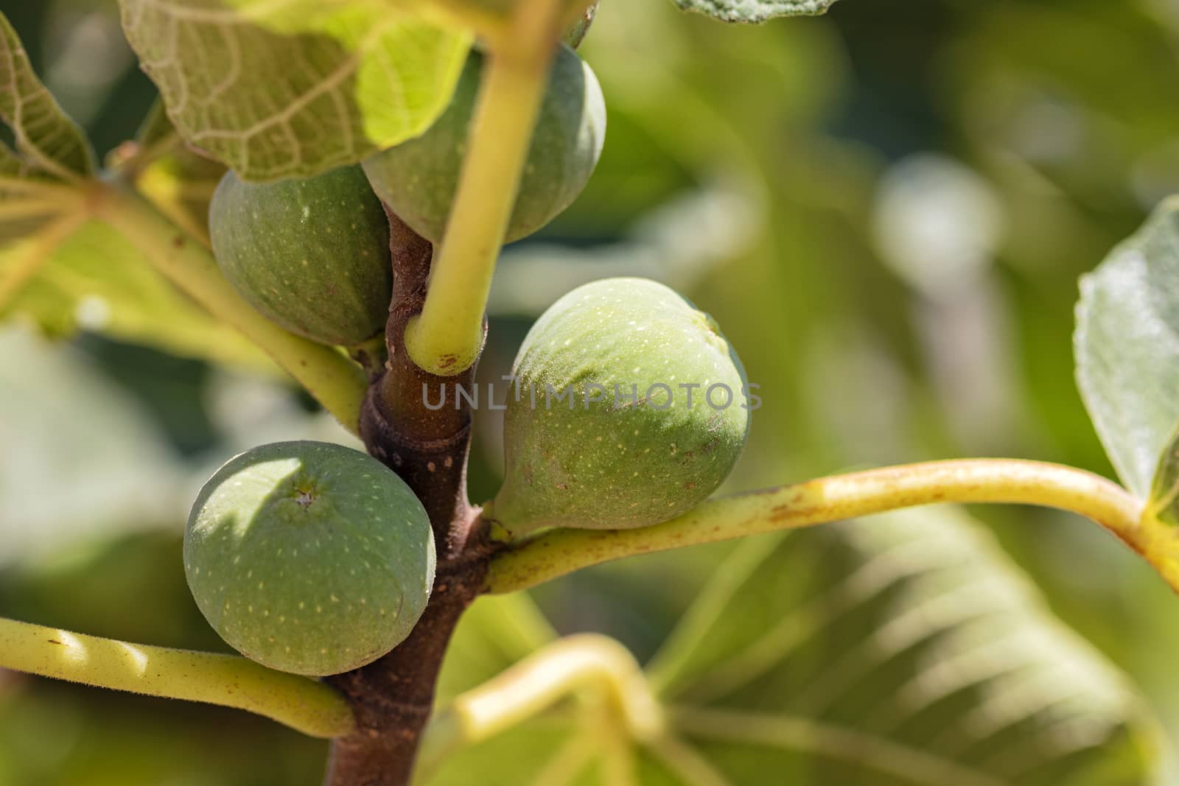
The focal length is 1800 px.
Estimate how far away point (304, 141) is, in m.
0.23
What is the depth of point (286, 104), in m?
0.23
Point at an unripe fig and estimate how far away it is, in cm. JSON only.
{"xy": [620, 410], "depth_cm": 25.8}
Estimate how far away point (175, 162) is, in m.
0.33
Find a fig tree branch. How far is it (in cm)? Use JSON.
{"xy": [846, 506], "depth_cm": 27.5}
